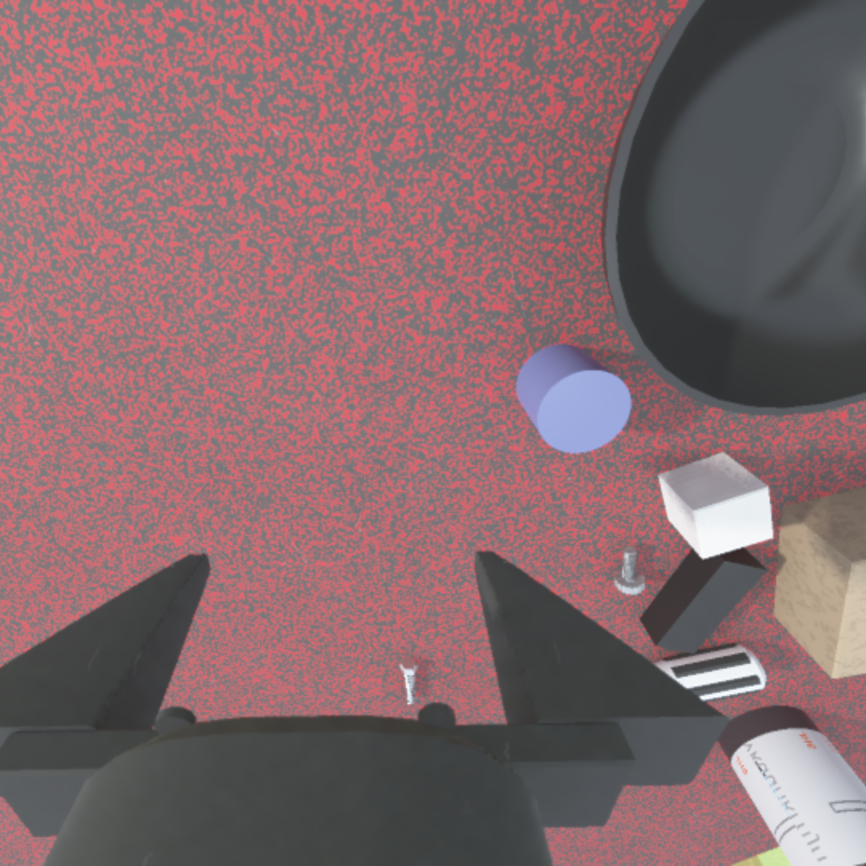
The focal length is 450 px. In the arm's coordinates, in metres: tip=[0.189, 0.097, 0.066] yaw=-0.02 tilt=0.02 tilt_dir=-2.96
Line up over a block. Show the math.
Block: at (700, 598)
Spot straight below the gripper: (363, 400)
Offset right in the image ≈ 0.173 m
Offset up in the image ≈ -0.103 m
Image right, in the arm's axes = (cos(yaw), sin(yaw)) = (cos(-0.02), sin(-0.02)) = (1.000, -0.020)
Image up, in the arm's axes = (-sin(yaw), cos(yaw)) = (0.020, 1.000)
Move = offset right × image right + offset up × image up = 0.173 × (1.000, -0.020) + (-0.103) × (0.020, 1.000) = (0.171, -0.106) m
Target = tip + move = (0.189, 0.097) + (0.171, -0.106) = (0.360, -0.009) m
Distance to move = √(0.171² + (-0.106)²) = 0.201 m
Already lined up (within 0.02 m)? 0.201 ≥ 0.02, so no
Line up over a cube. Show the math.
Cube: at (717, 504)
Spot straight below the gripper: (363, 400)
Offset right in the image ≈ 0.152 m
Offset up in the image ≈ -0.034 m
Image right, in the arm's axes = (cos(yaw), sin(yaw)) = (cos(-0.02), sin(-0.02)) = (1.000, -0.020)
Image up, in the arm's axes = (-sin(yaw), cos(yaw)) = (0.020, 1.000)
Move = offset right × image right + offset up × image up = 0.152 × (1.000, -0.020) + (-0.034) × (0.020, 1.000) = (0.151, -0.037) m
Target = tip + move = (0.189, 0.097) + (0.151, -0.037) = (0.340, 0.060) m
Distance to move = √(0.151² + (-0.037)²) = 0.155 m
Already lined up (within 0.02 m)? 0.155 ≥ 0.02, so no
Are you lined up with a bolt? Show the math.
Bolt: at (627, 574)
Spot straight below the gripper: (363, 400)
Offset right in the image ≈ 0.138 m
Offset up in the image ≈ -0.095 m
Image right, in the arm's axes = (cos(yaw), sin(yaw)) = (cos(-0.02), sin(-0.02)) = (1.000, -0.020)
Image up, in the arm's axes = (-sin(yaw), cos(yaw)) = (0.020, 1.000)
Move = offset right × image right + offset up × image up = 0.138 × (1.000, -0.020) + (-0.095) × (0.020, 1.000) = (0.136, -0.098) m
Target = tip + move = (0.189, 0.097) + (0.136, -0.098) = (0.325, -0.001) m
Distance to move = √(0.136² + (-0.098)²) = 0.168 m
Lined up (within 0.02 m)? 0.168 ≥ 0.02, so no
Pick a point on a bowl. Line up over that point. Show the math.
Bowl: at (793, 202)
Spot straight below the gripper: (363, 400)
Offset right in the image ≈ 0.155 m
Offset up in the image ≈ 0.079 m
Image right, in the arm's axes = (cos(yaw), sin(yaw)) = (cos(-0.02), sin(-0.02)) = (1.000, -0.020)
Image up, in the arm's axes = (-sin(yaw), cos(yaw)) = (0.020, 1.000)
Move = offset right × image right + offset up × image up = 0.155 × (1.000, -0.020) + 0.079 × (0.020, 1.000) = (0.157, 0.076) m
Target = tip + move = (0.189, 0.097) + (0.157, 0.076) = (0.346, 0.173) m
Distance to move = √(0.157² + 0.076²) = 0.174 m
Already lined up (within 0.02 m)? 0.174 ≥ 0.02, so no
